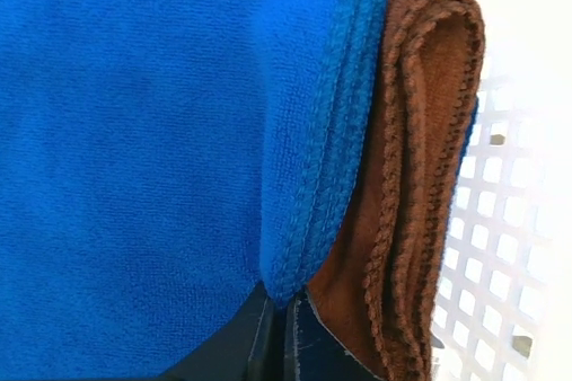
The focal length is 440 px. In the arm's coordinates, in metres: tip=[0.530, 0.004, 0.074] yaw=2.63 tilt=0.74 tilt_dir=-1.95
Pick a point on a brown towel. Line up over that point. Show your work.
Brown towel: pixel (374, 288)
Spot straight below the gripper: (283, 291)
Error right in the image ≈ 0.029 m
Error up in the image ≈ 0.007 m
Image right, in the arm's axes = (cos(yaw), sin(yaw)) = (cos(2.63), sin(2.63)) = (-0.872, 0.490)
Image up, in the arm's axes = (-sin(yaw), cos(yaw)) = (-0.490, -0.872)
Move = error right × image right + error up × image up = 0.029 × (-0.872, 0.490) + 0.007 × (-0.490, -0.872) = (-0.029, 0.008) m
New position = tip + move = (0.530, 0.004) + (-0.029, 0.008) = (0.501, 0.012) m
Length of the move = √((-0.029)² + 0.008²) = 0.030 m
Lined up before moving (within 0.02 m)? 0.030 ≥ 0.02, so no
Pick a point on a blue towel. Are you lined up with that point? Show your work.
Blue towel: pixel (154, 107)
Spot straight below the gripper: (283, 291)
Error right in the image ≈ -0.040 m
Error up in the image ≈ 0.060 m
Image right, in the arm's axes = (cos(yaw), sin(yaw)) = (cos(2.63), sin(2.63)) = (-0.872, 0.490)
Image up, in the arm's axes = (-sin(yaw), cos(yaw)) = (-0.490, -0.872)
Move = error right × image right + error up × image up = -0.040 × (-0.872, 0.490) + 0.060 × (-0.490, -0.872) = (0.005, -0.072) m
New position = tip + move = (0.530, 0.004) + (0.005, -0.072) = (0.535, -0.068) m
Length of the move = √(0.005² + (-0.072)²) = 0.072 m
Lined up (within 0.02 m)? 0.072 ≥ 0.02, so no
